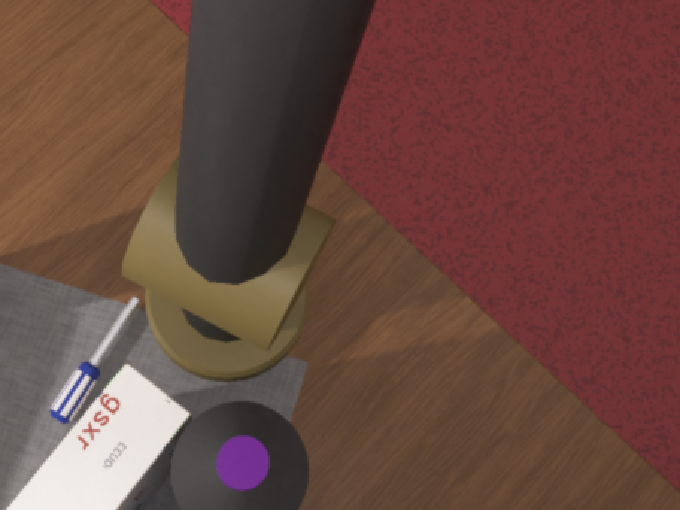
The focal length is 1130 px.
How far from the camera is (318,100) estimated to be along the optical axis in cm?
52.5

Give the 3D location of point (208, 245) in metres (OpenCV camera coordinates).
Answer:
(-0.082, -0.006, 0.699)

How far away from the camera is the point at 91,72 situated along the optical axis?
1.026 m

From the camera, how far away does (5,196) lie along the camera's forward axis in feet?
3.248

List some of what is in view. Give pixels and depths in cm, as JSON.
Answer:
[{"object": "screwdriver", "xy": [90, 370], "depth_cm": 94.2}, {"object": "bottle", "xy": [239, 471], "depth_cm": 65.0}]

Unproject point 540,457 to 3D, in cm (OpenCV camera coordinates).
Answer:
(17.0, 17.2, 98.6)

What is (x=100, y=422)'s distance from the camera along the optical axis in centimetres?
74.2

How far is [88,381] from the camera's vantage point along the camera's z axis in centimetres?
94.1

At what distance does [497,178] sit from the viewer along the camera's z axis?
1.801m

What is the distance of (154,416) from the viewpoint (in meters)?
0.747

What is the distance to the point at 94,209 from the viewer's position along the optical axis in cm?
99.6
